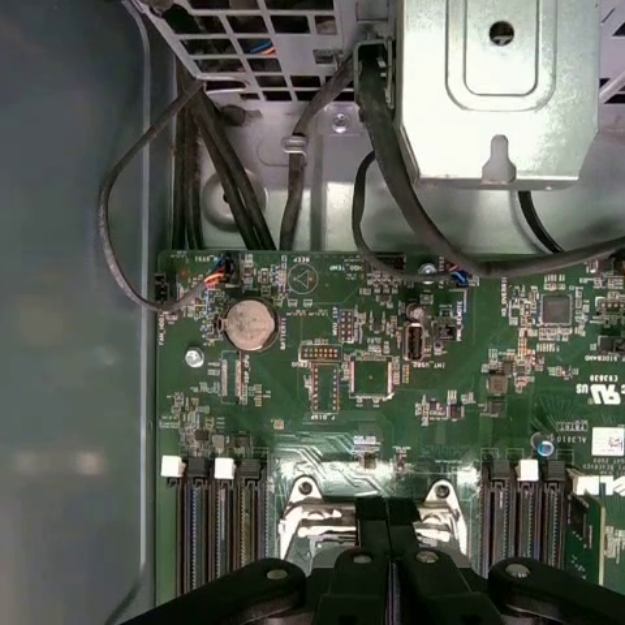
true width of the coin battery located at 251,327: 2 cm
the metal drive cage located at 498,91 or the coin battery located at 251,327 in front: The metal drive cage
